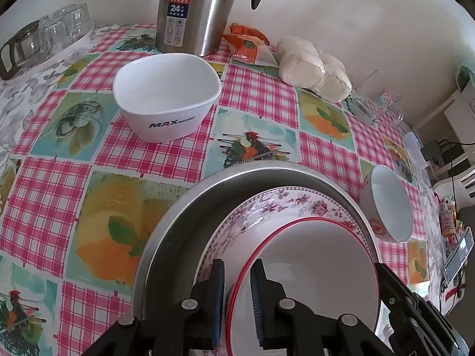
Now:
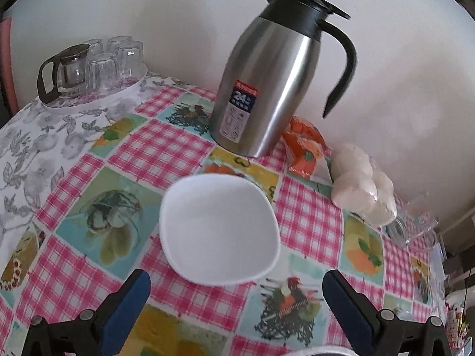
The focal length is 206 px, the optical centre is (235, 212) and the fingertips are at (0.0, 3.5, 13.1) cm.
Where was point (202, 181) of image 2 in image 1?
[147, 62]
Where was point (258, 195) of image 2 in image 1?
[199, 61]
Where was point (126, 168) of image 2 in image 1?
[86, 87]
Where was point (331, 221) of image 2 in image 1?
[283, 92]
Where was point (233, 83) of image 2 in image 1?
[168, 1]
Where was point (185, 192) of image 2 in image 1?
[134, 72]
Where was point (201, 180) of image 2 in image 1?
[146, 60]
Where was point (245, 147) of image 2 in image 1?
[189, 49]
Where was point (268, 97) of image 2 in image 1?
[200, 2]
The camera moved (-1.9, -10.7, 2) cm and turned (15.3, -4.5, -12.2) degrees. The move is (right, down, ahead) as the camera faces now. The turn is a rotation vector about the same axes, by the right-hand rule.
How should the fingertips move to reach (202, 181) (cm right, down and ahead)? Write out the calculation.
In image 1: (147, 62)
Lens distortion: too large to triangulate
Estimated depth: about 20.4 cm
Right of the camera = (x - centre x) * depth / focal length = (202 - 235) * 20.4 / 206 = -3.3 cm
Down from the camera = (y - centre y) * depth / focal length = (181 - 212) * 20.4 / 206 = -3.1 cm
Offset = (right, down, depth) - fingertips = (-3.3, -3.1, 20.4) - (0.0, 3.5, 13.1) = (-3.3, -6.6, 7.3) cm
Between the fingers? no
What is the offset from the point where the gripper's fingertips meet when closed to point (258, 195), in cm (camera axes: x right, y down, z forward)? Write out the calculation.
In image 1: (199, 61)
Lens distortion: too large to triangulate
Estimated depth: about 21.3 cm
Right of the camera = (x - centre x) * depth / focal length = (258 - 235) * 21.3 / 206 = 2.4 cm
Down from the camera = (y - centre y) * depth / focal length = (195 - 212) * 21.3 / 206 = -1.8 cm
Offset = (right, down, depth) - fingertips = (2.4, -1.8, 21.3) - (0.0, 3.5, 13.1) = (2.4, -5.3, 8.2) cm
Between the fingers? no
